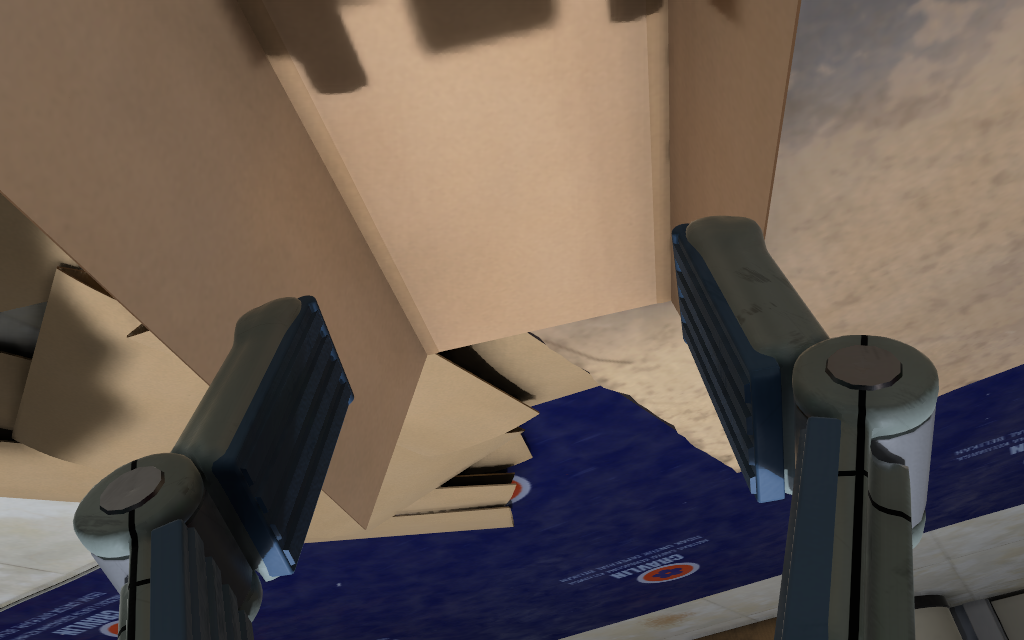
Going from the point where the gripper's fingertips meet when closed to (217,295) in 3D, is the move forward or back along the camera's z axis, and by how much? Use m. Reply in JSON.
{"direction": "forward", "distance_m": 0.055}

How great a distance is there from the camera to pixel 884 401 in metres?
0.081

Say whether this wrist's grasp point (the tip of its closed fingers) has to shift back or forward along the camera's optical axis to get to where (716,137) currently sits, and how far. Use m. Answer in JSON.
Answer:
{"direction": "forward", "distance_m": 0.067}

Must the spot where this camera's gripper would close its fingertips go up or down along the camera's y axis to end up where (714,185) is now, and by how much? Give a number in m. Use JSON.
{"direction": "up", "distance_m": 0.040}

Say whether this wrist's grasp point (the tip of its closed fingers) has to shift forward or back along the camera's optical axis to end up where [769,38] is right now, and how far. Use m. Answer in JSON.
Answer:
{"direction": "forward", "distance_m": 0.022}

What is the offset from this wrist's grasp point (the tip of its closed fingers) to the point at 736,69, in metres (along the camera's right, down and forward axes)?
(0.050, -0.059, 0.042)

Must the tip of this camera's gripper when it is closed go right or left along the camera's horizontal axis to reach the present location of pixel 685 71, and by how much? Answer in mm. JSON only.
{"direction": "right", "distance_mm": 46}

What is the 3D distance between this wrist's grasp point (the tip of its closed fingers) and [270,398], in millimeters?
37

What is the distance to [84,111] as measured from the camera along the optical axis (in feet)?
0.460

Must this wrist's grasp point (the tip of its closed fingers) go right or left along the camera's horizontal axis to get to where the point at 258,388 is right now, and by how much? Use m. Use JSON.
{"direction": "left", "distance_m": 0.035}

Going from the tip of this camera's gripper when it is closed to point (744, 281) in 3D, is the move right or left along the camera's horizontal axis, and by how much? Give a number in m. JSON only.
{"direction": "right", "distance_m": 0.033}

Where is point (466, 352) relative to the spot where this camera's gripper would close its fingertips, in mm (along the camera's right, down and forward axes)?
(-28, 17, 378)

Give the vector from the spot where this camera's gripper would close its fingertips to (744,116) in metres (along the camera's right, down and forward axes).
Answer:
(0.053, -0.050, 0.047)

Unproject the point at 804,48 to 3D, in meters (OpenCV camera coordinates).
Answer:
(0.080, -0.074, 0.212)

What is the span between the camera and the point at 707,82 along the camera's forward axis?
0.614 ft

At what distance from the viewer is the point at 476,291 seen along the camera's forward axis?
11.04 inches

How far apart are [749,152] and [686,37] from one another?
0.035 meters

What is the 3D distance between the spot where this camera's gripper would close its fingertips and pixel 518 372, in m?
0.389

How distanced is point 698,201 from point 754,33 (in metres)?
0.076

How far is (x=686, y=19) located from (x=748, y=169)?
0.039 meters
